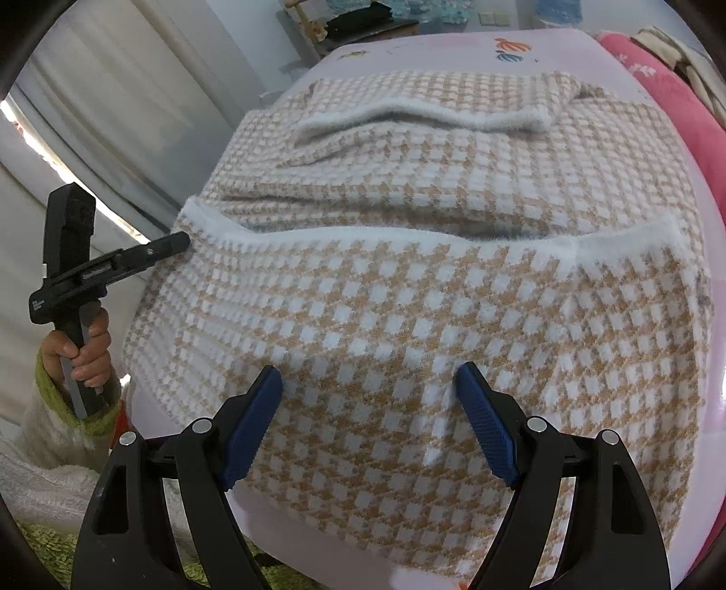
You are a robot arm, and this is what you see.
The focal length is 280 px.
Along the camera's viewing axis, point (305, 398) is 13 cm out.
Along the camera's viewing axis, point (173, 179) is 93 cm out.
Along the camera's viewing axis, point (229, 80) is 98 cm out.
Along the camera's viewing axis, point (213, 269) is 18 cm out.
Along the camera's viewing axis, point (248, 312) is 16 cm out.
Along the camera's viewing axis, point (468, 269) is 12 cm out.
